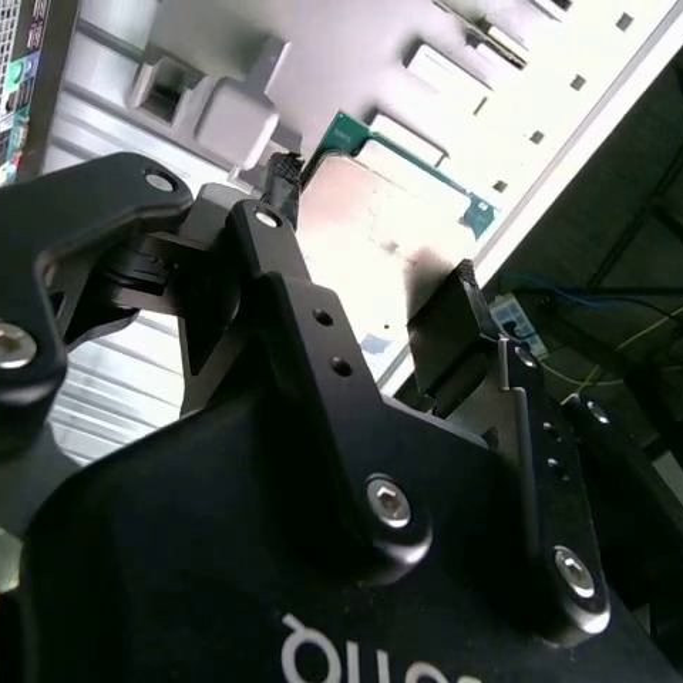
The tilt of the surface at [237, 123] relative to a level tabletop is 3 degrees.
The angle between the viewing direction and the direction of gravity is 38 degrees.
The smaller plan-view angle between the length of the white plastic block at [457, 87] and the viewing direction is 57 degrees.
